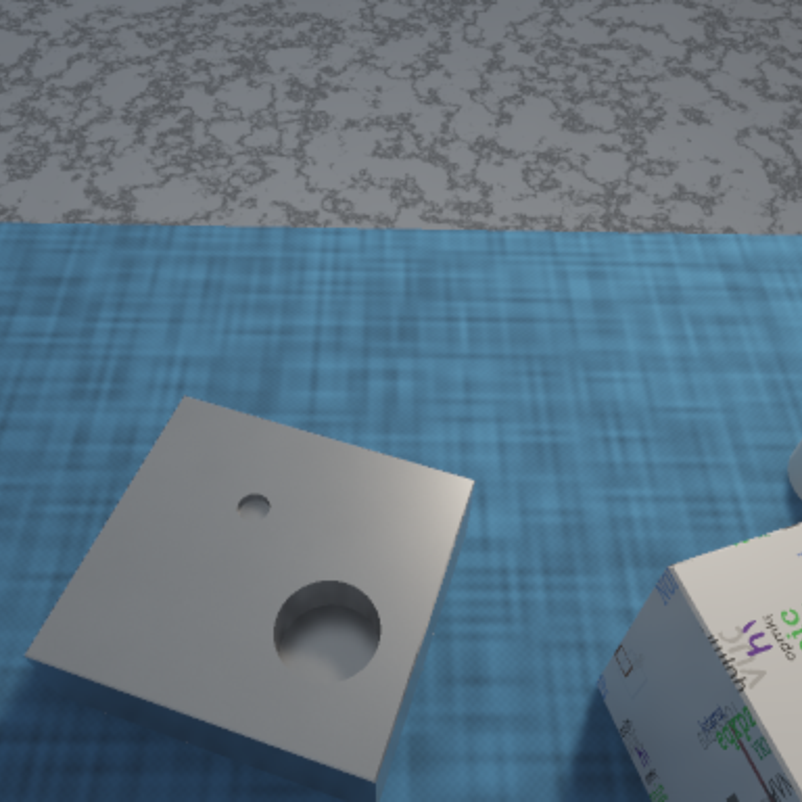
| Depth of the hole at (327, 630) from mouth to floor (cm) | 1.6 |
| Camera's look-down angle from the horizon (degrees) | 53 |
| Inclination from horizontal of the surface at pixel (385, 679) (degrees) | 0 |
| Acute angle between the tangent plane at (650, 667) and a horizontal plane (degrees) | 90 |
